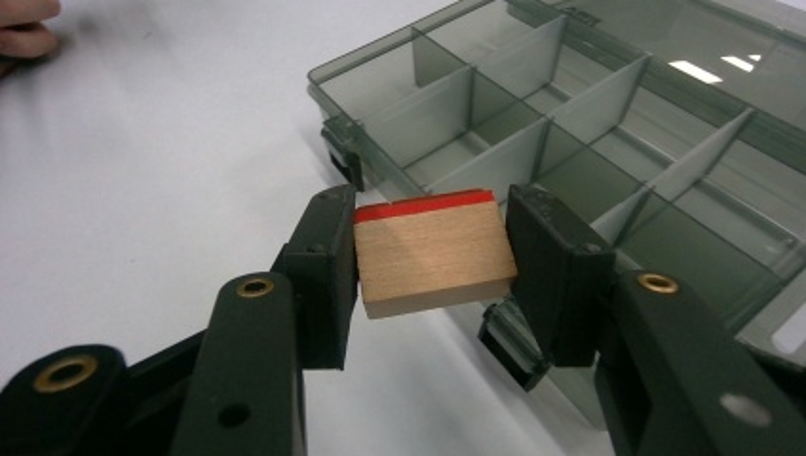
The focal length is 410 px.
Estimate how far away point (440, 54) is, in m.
0.21
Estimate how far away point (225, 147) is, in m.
0.24
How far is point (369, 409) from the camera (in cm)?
15.2
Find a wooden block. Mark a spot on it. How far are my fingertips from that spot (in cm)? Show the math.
Where the fingertips would meet: pixel (435, 251), depth ≈ 11.2 cm
Wooden block: pixel (432, 242), depth ≈ 9.6 cm
Ahead = object depth - fingertip depth = 9.6 - 11.2 = -1.6 cm
Right of the fingertips ≈ -0.2 cm
Down from the fingertips ≈ -0.3 cm
Distance = √(ahead² + right² + down²) = √((-1.6)² + (-0.2)² + (-0.3)²) = 1.6 cm
